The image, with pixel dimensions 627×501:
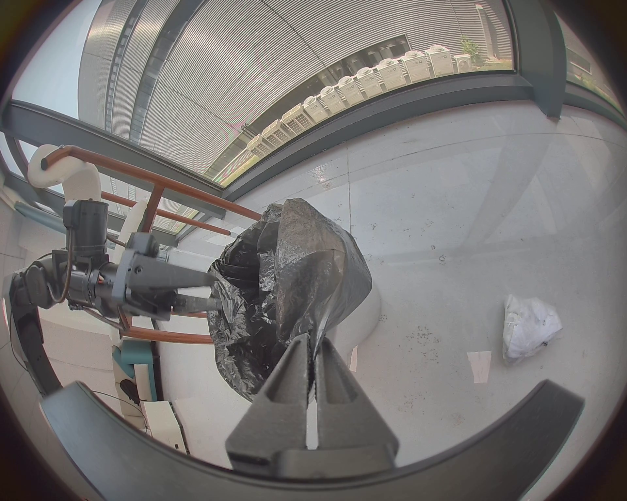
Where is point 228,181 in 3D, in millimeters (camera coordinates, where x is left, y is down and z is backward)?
(475, -400, -871)

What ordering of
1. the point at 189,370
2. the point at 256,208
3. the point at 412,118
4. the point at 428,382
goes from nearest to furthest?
the point at 428,382
the point at 412,118
the point at 256,208
the point at 189,370

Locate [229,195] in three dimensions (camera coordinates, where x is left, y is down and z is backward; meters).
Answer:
(0.452, -0.305, -0.847)

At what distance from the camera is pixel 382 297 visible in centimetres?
33.2

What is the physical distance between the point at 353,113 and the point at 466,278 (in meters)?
0.544

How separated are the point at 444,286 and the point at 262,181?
0.764 metres

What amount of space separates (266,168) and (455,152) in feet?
2.128

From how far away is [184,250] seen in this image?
4.712 ft

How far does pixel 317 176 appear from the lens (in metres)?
0.537

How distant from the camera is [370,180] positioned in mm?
413

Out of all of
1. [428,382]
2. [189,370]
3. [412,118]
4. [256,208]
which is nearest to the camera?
[428,382]

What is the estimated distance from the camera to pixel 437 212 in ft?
0.979

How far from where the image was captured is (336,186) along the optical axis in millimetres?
479

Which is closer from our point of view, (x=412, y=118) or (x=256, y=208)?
(x=412, y=118)

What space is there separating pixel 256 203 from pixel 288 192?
207 mm

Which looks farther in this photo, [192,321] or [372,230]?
[192,321]

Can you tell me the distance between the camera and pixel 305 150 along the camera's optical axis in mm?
552

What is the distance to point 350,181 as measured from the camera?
17.80 inches

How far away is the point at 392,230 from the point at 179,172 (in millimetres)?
1034

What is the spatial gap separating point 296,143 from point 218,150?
0.372 metres

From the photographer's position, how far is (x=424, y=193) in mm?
323

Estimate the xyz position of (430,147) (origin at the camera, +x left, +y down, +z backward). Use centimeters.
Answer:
(-29.6, -25.6, -32.7)

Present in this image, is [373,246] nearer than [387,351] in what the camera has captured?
No
